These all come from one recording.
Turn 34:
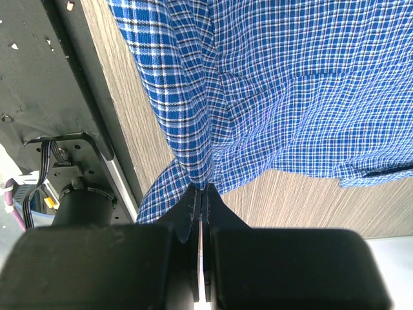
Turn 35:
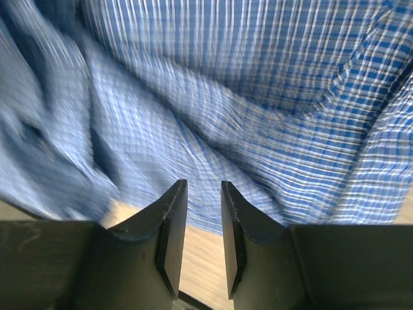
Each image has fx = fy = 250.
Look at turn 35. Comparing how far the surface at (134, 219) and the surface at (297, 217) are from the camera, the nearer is the surface at (134, 219).
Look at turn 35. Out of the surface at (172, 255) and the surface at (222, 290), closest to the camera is the surface at (172, 255).
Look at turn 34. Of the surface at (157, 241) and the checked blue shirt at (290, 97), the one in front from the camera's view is the surface at (157, 241).
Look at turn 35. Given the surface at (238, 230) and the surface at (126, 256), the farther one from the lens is the surface at (238, 230).
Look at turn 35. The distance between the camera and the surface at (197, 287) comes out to 12.5 in.
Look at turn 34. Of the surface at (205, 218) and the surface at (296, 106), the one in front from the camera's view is the surface at (205, 218).
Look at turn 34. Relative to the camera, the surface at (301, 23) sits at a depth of 7.6 in.
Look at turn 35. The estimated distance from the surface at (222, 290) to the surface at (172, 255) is 9.9 in.
